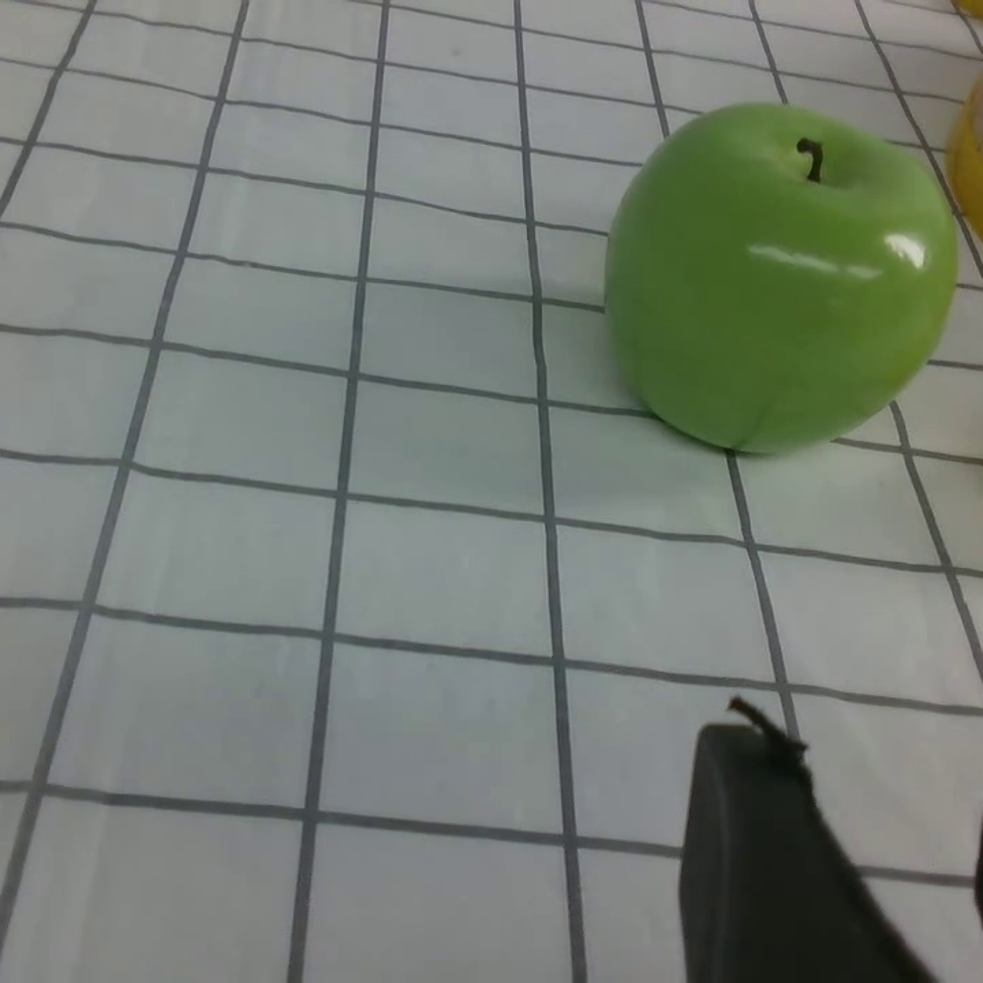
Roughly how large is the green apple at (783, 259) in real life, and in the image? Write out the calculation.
Physical span ≈ 7.8 cm
Edges: (721, 445), (830, 119)
Apparent span = √((830 − 721)² + (445 − 119)²) = 344 px
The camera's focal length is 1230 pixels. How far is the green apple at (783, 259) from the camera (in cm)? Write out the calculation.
Distance = focal length × physical span ÷ apparent span = 1230 × 7.8 ÷ 344 = 27.9 cm
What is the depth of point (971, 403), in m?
0.34
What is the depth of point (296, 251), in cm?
33.6
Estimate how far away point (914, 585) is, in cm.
29.1
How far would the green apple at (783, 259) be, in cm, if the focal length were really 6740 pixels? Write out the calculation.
Distance = focal length × physical span ÷ apparent span = 6740 × 7.8 ÷ 344 = 152.8 cm
